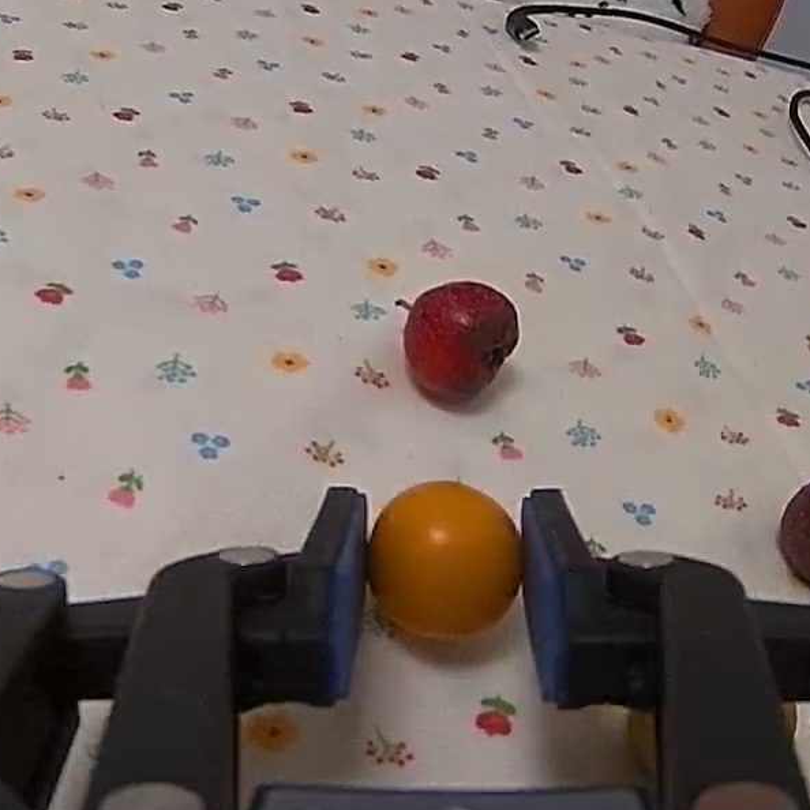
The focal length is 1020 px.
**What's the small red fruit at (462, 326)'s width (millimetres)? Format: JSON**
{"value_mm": 25}

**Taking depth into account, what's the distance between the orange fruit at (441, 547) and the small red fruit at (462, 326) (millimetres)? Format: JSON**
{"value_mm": 76}

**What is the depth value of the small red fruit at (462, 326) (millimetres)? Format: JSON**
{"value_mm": 208}

